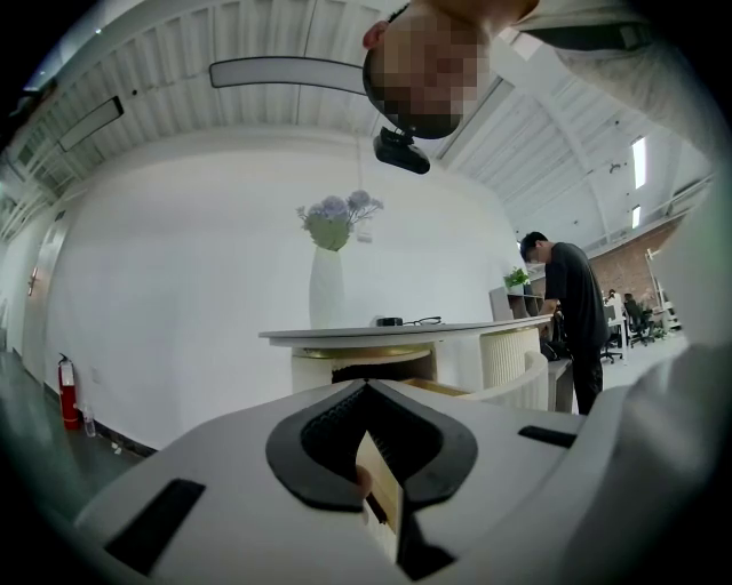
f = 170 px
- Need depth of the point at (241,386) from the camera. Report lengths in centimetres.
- ~61.3 cm
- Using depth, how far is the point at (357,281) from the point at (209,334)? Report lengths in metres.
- ~0.773 m
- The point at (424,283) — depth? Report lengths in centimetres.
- ~103.9 cm
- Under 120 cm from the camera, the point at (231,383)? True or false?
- true
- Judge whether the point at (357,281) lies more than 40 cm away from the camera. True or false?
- true
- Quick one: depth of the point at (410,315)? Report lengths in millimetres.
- ~948 mm
